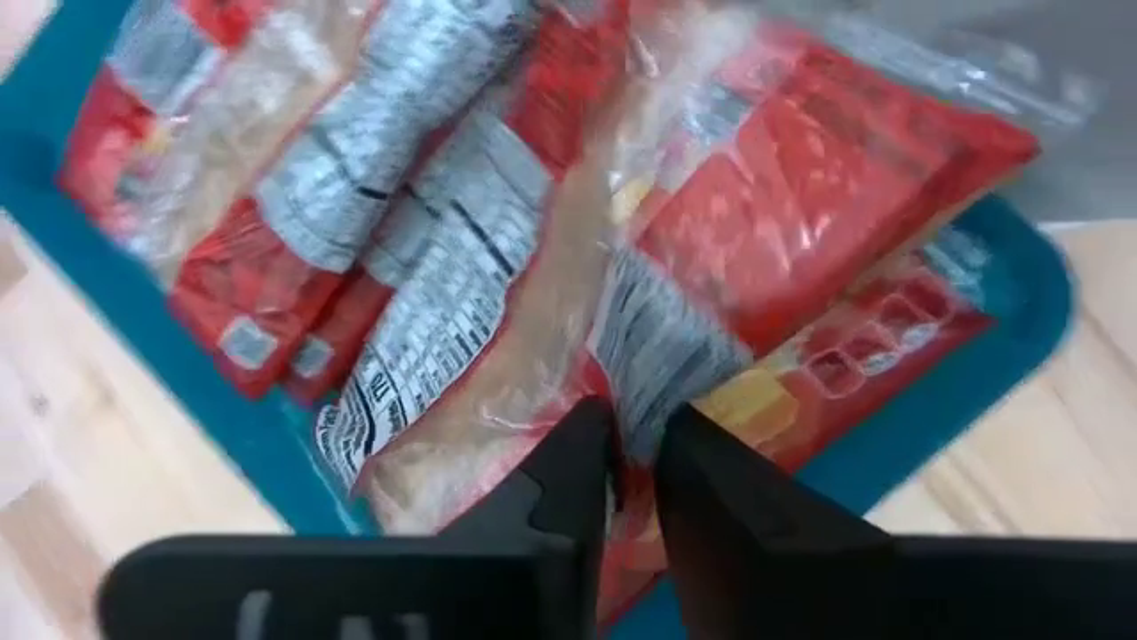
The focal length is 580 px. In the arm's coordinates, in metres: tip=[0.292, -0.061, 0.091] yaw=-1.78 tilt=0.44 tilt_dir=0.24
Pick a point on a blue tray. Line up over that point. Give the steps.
Blue tray: pixel (901, 436)
Where the gripper would land: (627, 420)
Offset right in the image ≈ 0.073 m
Offset up in the image ≈ -0.013 m
Image right, in the arm's axes = (cos(yaw), sin(yaw)) = (cos(-1.78), sin(-1.78)) = (-0.208, -0.978)
Image up, in the arm's axes = (-sin(yaw), cos(yaw)) = (0.978, -0.208)
Move = offset right * image right + offset up * image up = 0.073 * (-0.208, -0.978) + (-0.013) * (0.978, -0.208) = (-0.028, -0.069) m
Target = tip + move = (0.292, -0.061) + (-0.028, -0.069) = (0.264, -0.130) m
Distance to move = sqrt((-0.028)^2 + (-0.069)^2) = 0.074 m
Lined up before the move (within 0.02 m)? 0.074 >= 0.02, so no
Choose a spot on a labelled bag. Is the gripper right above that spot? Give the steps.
Labelled bag: pixel (262, 272)
Where the gripper would land: (627, 420)
Offset right in the image ≈ -0.122 m
Offset up in the image ≈ 0.037 m
Image right, in the arm's axes = (cos(yaw), sin(yaw)) = (cos(-1.78), sin(-1.78)) = (-0.208, -0.978)
Image up, in the arm's axes = (-sin(yaw), cos(yaw)) = (0.978, -0.208)
Move = offset right * image right + offset up * image up = -0.122 * (-0.208, -0.978) + 0.037 * (0.978, -0.208) = (0.062, 0.112) m
Target = tip + move = (0.292, -0.061) + (0.062, 0.112) = (0.354, 0.051) m
Distance to move = sqrt(0.062^2 + 0.112^2) = 0.128 m
Lined up (within 0.02 m)? 0.128 >= 0.02, so no
